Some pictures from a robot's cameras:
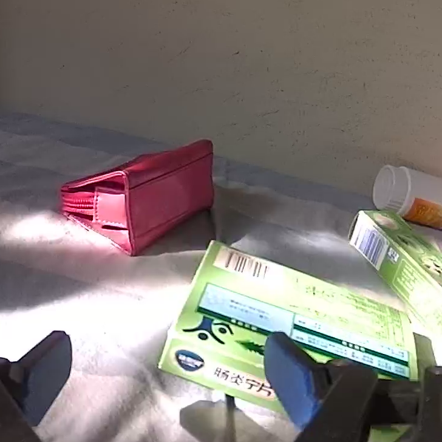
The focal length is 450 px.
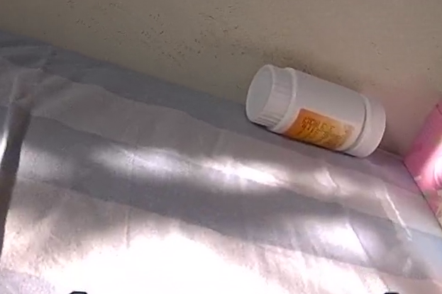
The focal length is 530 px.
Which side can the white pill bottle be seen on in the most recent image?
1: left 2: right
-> 2
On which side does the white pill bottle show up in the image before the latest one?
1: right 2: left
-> 1
